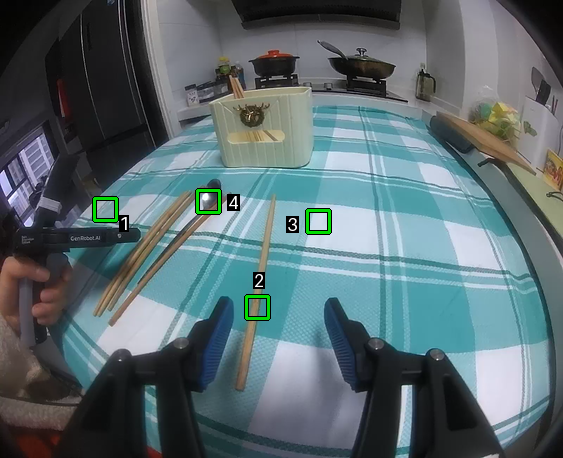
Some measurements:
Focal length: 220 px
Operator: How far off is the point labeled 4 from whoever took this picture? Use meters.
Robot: ~0.280 m
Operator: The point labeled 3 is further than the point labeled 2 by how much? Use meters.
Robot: ~0.069 m
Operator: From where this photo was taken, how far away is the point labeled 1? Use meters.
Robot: ~0.341 m
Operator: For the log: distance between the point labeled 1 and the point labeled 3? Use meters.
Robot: ~0.421 m
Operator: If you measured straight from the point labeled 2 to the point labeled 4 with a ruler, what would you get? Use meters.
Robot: ~0.172 m
